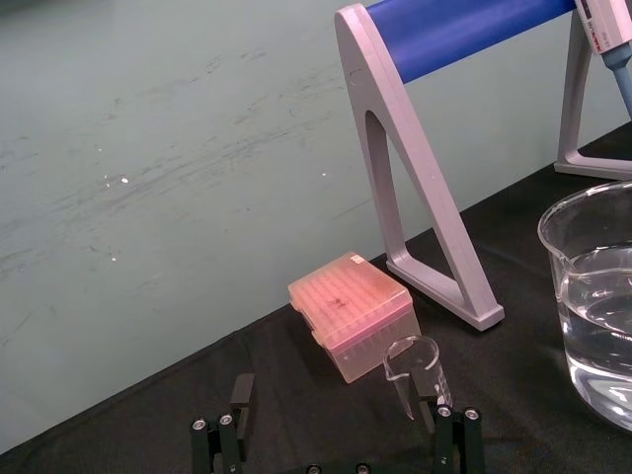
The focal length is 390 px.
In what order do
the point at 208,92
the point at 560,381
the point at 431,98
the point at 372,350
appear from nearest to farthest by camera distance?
the point at 560,381 < the point at 372,350 < the point at 208,92 < the point at 431,98

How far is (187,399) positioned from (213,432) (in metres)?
0.241

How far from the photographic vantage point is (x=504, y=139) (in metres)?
0.807

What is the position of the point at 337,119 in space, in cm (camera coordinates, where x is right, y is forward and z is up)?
(3.1, 68.4, 20.5)

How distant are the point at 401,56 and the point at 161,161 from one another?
447 millimetres

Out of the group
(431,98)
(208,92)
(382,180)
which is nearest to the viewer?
(382,180)

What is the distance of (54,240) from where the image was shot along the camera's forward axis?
23.39 inches

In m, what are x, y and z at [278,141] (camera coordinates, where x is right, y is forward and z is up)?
(-0.068, 0.664, 0.162)

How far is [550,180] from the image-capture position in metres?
0.440

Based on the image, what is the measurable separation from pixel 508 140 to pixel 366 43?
0.649 metres

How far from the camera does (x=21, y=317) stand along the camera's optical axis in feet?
2.026

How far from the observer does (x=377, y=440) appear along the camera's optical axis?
252mm

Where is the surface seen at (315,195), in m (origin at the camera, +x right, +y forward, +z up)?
(-0.007, 0.711, 0.076)

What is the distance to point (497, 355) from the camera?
10.71 inches

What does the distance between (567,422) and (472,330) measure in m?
0.096

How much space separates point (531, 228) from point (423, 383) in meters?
0.273

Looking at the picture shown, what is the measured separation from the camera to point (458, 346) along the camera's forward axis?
0.293 metres

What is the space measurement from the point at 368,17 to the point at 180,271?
20.77 inches

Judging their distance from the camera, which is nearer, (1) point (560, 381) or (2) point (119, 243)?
(1) point (560, 381)

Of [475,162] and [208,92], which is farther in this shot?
[475,162]

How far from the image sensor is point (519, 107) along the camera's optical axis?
0.793 m

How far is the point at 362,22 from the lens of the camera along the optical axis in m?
0.275

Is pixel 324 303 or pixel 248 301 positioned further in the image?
pixel 248 301
